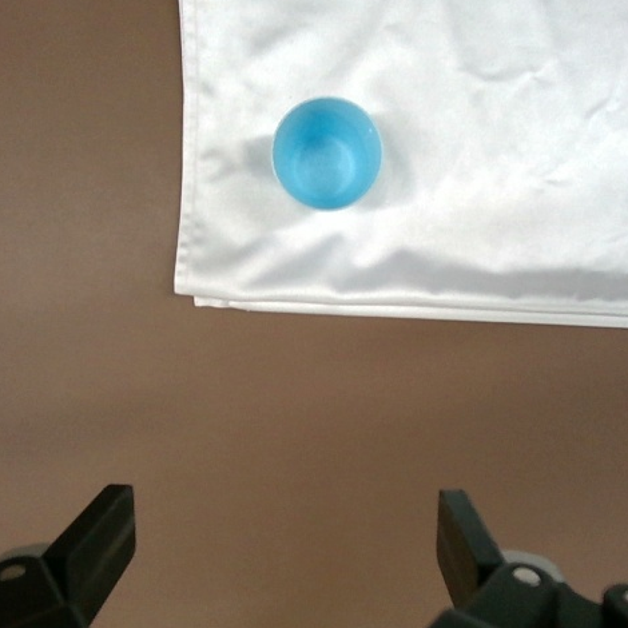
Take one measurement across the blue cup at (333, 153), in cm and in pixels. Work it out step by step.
True size ≈ 7.5 cm
Opposite edges: (273, 153), (381, 153)
Size in the image = 381 - 273 = 108 px
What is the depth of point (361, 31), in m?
0.416
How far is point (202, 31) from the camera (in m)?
0.412
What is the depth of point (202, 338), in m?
0.456
